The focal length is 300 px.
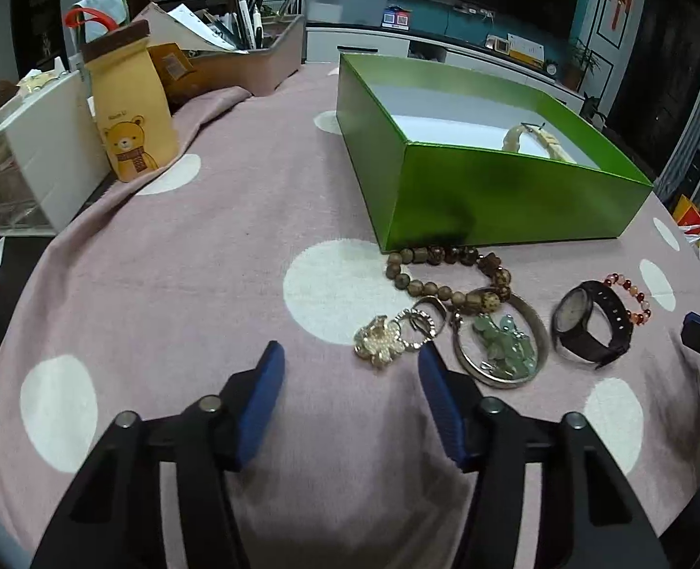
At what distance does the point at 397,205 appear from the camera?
0.479ft

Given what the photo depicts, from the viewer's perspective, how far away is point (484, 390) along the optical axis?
131mm

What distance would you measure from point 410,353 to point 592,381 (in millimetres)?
123

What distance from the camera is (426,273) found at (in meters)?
0.172

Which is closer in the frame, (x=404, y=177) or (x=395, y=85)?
(x=404, y=177)

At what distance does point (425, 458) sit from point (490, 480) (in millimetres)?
70

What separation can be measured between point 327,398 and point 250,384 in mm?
46

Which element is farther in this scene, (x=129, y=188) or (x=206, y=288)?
(x=129, y=188)

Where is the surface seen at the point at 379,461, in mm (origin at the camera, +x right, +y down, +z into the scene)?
(12, 75, 111)

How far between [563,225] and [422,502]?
0.682ft

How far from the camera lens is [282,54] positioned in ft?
1.024

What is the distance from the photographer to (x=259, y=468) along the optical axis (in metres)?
0.104

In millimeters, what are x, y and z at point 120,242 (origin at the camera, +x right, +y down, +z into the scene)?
(-161, -27, 163)

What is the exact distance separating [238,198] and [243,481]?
176mm

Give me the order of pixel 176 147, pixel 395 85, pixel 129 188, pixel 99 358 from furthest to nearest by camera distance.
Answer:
pixel 395 85 > pixel 176 147 > pixel 129 188 > pixel 99 358

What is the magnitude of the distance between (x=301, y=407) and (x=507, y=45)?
2.397 metres

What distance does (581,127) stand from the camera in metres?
0.234

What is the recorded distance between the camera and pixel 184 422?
0.066 m

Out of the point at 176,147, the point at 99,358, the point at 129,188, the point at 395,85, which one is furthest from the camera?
the point at 395,85

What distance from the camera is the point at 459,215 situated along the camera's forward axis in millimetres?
159

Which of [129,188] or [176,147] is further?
[176,147]

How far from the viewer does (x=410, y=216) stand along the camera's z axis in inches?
6.08

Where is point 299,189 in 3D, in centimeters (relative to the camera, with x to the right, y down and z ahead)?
(-3.6, -6.8, 20.7)
